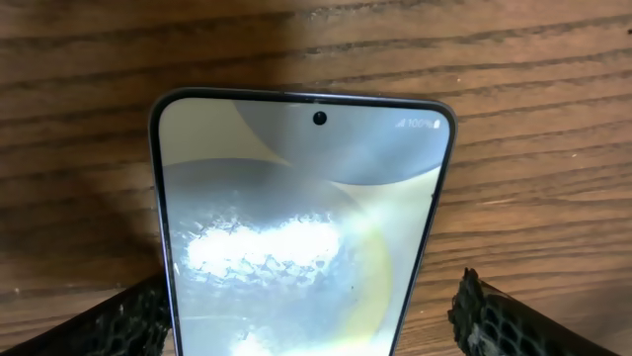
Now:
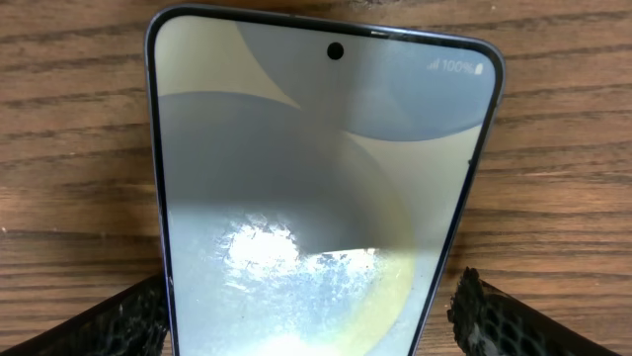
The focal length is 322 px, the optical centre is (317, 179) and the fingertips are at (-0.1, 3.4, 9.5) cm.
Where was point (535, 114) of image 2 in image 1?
[490, 157]
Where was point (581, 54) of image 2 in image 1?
[522, 112]
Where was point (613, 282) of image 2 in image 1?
[548, 278]
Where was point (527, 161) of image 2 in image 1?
[484, 193]
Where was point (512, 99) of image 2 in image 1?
[472, 147]
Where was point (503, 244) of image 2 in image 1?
[466, 258]
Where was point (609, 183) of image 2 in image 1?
[543, 205]
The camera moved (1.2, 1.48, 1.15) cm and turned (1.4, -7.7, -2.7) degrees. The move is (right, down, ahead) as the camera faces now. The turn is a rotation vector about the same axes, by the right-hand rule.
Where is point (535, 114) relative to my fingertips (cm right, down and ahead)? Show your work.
Match in image 1: (490, 157)
Lens distortion: small
With the camera's turn undone = (490, 157) rotated by (-1.4, 7.7, 2.7) degrees = (551, 173)
Shift in y = 173 - 114 = 59 px
Pixels from centre = 173 - 179 = -6 px
Depth = (focal length * move down - pixels from centre * move ahead) / shift = (322 * 1.48 - (-6) * 1.15) / 59 = (476.56 - (-6.9)) / 59 = 483.46 / 59 = 8.2 cm
Right of the camera = (x - centre x) * depth / focal length = (535 - 317) * 8.2 / 322 = 5.6 cm
Down from the camera = (y - centre y) * depth / focal length = (114 - 179) * 8.2 / 322 = -1.7 cm
Offset = (right, down, depth) - fingertips = (5.6, -1.7, 8.2) - (-0.1, 3.4, 9.5) = (5.7, -5.1, -1.3) cm
Between the fingers? no
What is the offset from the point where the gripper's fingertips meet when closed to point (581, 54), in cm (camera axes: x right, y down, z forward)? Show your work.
Match in image 1: (522, 112)
Lens distortion: small
With the camera's turn undone = (522, 112) rotated by (-1.4, 7.7, 2.7) degrees = (591, 125)
Shift in y = 125 - 54 = 71 px
Pixels from centre = 125 - 179 = -54 px
Depth = (focal length * move down - pixels from centre * move ahead) / shift = (322 * 1.48 - (-54) * 1.15) / 71 = (476.56 - (-62.1)) / 71 = 538.66 / 71 = 7.6 cm
Right of the camera = (x - centre x) * depth / focal length = (581 - 317) * 7.6 / 322 = 6.2 cm
Down from the camera = (y - centre y) * depth / focal length = (54 - 179) * 7.6 / 322 = -3.0 cm
Offset = (right, down, depth) - fingertips = (6.2, -3.0, 7.6) - (-0.1, 3.4, 9.5) = (6.3, -6.4, -1.9) cm
Between the fingers? no
